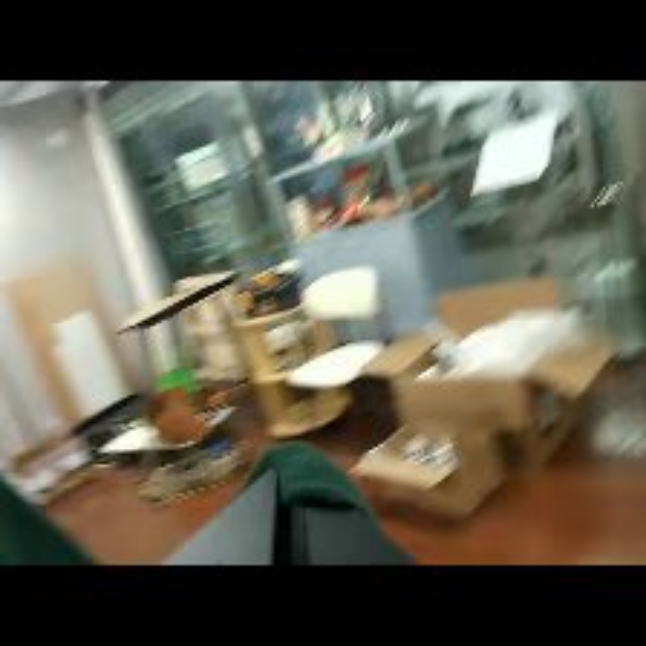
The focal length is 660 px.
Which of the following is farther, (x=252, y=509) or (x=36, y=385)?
(x=36, y=385)

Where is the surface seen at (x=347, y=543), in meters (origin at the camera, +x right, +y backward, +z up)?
(0.014, -0.141, -0.039)

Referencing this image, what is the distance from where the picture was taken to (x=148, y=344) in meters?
2.26

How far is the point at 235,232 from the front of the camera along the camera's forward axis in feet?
10.66

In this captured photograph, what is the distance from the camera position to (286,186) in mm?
3111

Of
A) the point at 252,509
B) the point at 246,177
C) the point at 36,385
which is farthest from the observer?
the point at 246,177

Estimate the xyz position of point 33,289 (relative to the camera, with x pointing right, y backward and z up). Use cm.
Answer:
(-94.1, -252.3, 26.8)

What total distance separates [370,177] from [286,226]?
456 mm

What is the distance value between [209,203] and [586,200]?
5.567ft

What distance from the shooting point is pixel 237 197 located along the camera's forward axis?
3.19 m

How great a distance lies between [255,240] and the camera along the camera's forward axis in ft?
10.60

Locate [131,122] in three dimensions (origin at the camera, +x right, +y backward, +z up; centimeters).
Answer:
(-71.8, -319.1, 114.6)

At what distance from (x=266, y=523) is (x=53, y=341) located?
2553mm

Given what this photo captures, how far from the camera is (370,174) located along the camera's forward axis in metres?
2.98

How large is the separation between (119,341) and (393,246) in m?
1.21

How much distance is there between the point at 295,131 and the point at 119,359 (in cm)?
129.6

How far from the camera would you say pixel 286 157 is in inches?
120.17

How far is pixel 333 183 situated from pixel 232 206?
51.0 cm

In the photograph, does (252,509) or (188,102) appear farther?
(188,102)

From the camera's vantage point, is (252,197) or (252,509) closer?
(252,509)

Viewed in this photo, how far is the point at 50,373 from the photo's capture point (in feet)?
8.23

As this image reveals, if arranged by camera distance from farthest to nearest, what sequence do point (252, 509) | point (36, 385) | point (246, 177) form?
point (246, 177) > point (36, 385) > point (252, 509)

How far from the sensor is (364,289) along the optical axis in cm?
233.7
